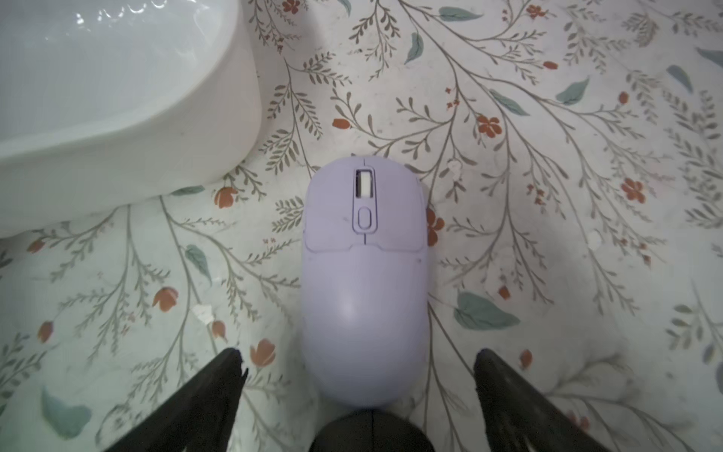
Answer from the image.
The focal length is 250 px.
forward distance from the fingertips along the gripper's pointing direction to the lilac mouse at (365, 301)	1.3 cm
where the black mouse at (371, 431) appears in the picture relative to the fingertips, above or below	below
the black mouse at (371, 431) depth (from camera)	10.3 cm
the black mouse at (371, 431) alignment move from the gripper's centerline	0.5 cm to the right, 2.9 cm down
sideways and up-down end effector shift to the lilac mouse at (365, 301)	0.2 cm to the right, 1.8 cm up
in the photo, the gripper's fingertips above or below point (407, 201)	below
